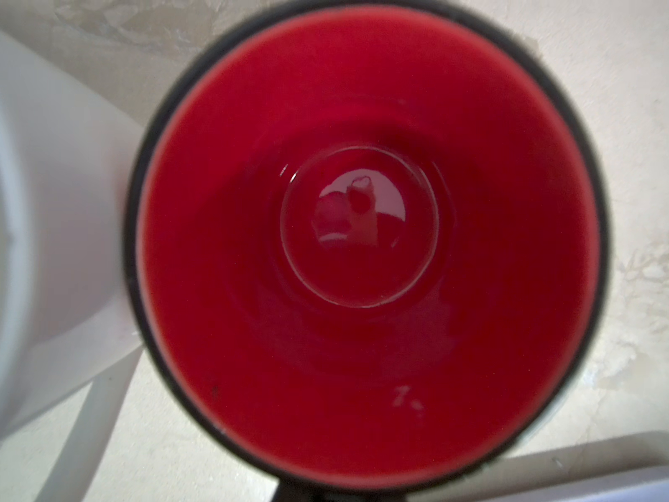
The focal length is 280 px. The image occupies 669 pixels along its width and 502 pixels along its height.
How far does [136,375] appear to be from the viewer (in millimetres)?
142

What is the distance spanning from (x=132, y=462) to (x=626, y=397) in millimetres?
262

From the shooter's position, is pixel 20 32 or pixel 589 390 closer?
pixel 20 32

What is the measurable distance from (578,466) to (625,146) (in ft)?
0.538

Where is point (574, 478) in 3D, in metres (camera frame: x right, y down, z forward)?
(0.132, 0.116, 0.155)

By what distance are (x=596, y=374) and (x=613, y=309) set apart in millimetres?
34

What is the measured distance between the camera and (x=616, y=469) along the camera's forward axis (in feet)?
0.511

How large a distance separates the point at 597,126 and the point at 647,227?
0.058m

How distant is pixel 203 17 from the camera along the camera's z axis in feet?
0.435

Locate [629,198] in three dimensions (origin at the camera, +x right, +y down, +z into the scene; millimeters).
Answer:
(158, -27, 147)

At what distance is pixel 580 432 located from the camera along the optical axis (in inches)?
6.05

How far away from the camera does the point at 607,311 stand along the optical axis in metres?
0.150

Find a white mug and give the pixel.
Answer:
[19,218]

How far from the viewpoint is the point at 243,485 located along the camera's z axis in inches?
5.81

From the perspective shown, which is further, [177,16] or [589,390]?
[589,390]

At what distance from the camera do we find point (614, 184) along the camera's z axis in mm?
146

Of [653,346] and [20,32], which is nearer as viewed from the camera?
[20,32]

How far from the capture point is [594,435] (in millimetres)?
154
